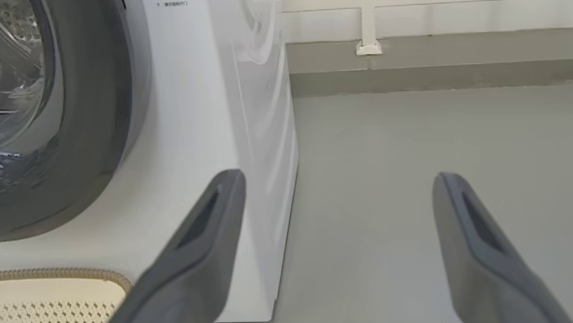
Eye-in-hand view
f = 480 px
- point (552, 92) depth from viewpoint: 115 cm
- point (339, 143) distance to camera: 105 cm
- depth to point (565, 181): 84 cm
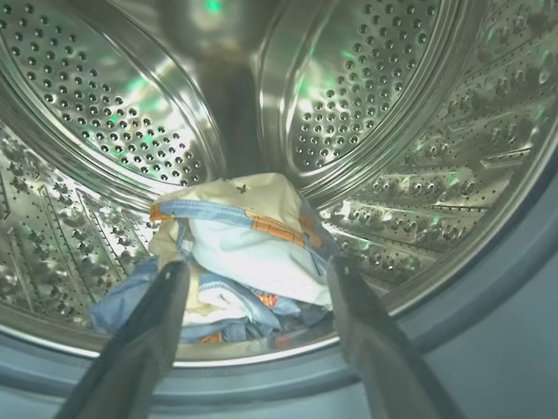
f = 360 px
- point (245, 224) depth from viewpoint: 23 cm
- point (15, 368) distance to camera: 18 cm
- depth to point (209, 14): 31 cm
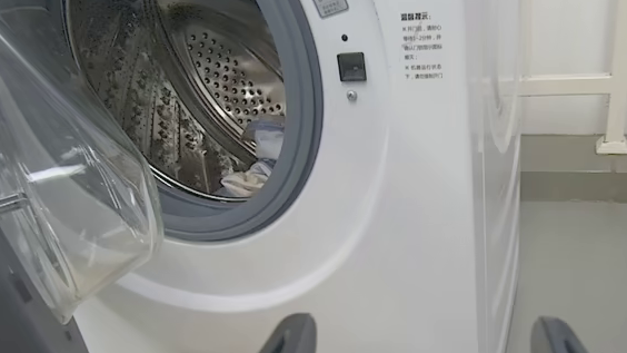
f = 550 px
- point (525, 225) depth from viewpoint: 107 cm
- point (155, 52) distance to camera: 80 cm
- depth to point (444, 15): 38 cm
